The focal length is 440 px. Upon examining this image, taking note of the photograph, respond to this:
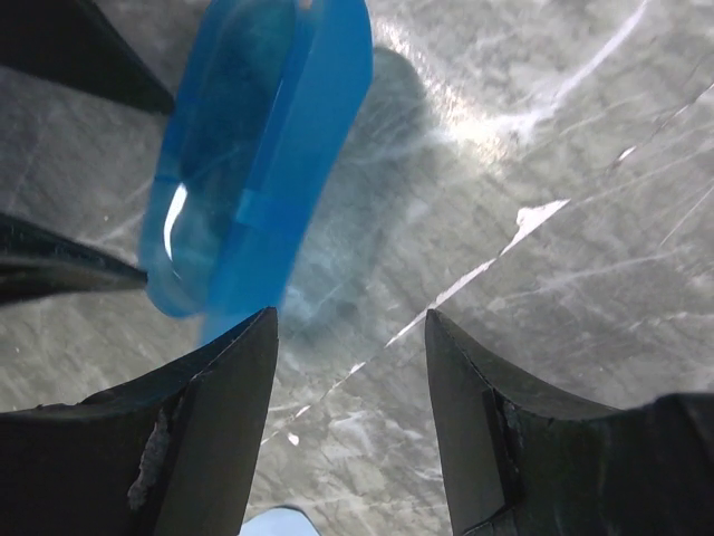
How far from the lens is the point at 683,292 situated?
0.166 m

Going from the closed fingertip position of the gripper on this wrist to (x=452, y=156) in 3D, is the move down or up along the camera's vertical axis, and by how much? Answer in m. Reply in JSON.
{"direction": "up", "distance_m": 0.065}

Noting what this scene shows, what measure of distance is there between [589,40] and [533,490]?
169 millimetres

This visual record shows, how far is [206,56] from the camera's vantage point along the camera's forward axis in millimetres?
218

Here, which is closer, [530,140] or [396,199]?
[530,140]

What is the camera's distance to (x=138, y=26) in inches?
8.99

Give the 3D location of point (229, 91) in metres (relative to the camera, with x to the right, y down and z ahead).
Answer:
(-0.067, -0.086, 0.216)

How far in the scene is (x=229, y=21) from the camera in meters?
0.211

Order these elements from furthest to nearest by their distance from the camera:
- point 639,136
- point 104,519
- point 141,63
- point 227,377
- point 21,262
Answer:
point 141,63 → point 639,136 → point 21,262 → point 227,377 → point 104,519

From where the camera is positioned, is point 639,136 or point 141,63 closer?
point 639,136

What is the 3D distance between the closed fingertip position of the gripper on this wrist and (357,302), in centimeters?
6.0

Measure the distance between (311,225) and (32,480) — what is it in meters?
0.171

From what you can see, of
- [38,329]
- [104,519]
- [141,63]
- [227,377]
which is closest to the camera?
[104,519]

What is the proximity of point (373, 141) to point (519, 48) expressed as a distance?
0.228 ft

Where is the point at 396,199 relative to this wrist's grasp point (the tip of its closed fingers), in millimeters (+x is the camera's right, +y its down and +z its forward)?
(19, -48, 48)

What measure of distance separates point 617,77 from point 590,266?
0.072 m

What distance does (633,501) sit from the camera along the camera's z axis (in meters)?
0.039

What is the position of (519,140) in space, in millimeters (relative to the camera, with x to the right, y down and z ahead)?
(63, -51, 177)

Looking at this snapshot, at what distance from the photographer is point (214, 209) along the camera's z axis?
0.228 metres

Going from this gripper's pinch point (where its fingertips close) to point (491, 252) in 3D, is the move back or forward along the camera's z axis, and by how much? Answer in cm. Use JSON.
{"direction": "forward", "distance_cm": 3.8}

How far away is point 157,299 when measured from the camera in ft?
0.813

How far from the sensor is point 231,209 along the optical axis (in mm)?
225

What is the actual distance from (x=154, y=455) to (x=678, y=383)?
188mm

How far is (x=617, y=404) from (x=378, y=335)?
105 millimetres

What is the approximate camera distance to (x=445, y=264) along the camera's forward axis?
7.63 inches

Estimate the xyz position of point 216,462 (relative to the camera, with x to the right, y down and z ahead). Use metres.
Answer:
(-0.031, 0.041, 0.091)

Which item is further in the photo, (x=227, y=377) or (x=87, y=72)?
(x=87, y=72)
